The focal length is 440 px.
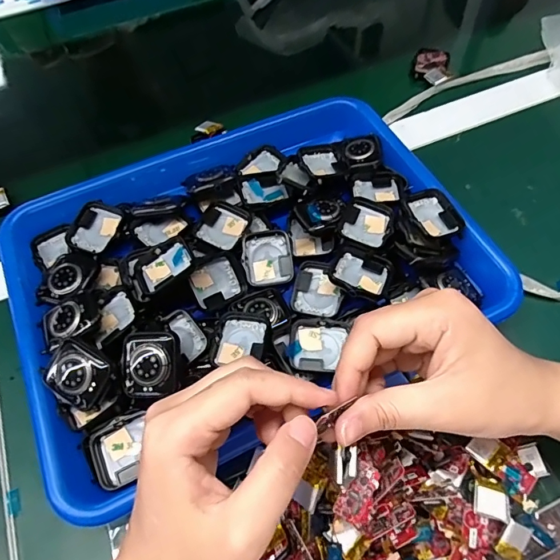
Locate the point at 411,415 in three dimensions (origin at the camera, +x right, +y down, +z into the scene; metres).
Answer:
(0.062, 0.063, 0.204)

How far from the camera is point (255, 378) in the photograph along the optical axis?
0.614 ft

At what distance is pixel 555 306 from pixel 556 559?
0.17 metres

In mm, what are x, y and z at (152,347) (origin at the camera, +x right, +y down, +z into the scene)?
(-78, 41, 267)

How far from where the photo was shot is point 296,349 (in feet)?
0.96

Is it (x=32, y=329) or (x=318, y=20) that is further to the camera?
(x=318, y=20)

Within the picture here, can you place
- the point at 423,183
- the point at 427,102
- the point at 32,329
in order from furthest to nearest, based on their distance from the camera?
1. the point at 427,102
2. the point at 423,183
3. the point at 32,329

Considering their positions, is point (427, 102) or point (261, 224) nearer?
point (261, 224)

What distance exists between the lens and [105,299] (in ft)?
0.98

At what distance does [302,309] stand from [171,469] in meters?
0.16

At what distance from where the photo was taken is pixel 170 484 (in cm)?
17.5

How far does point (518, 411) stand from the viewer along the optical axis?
0.21 m

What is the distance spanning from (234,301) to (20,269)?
0.521 ft

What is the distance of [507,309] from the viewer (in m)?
0.30

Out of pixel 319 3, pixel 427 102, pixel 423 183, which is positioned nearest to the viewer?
pixel 423 183

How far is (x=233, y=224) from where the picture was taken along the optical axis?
0.35 metres

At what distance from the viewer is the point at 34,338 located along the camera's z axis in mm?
288

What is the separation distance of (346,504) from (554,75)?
46.1 cm

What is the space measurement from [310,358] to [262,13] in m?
0.47

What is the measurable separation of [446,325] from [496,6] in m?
0.96

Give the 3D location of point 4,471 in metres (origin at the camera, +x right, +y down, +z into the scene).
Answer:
(-0.182, 0.126, 0.288)

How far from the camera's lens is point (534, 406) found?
8.29 inches

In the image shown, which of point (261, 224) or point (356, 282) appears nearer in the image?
point (356, 282)
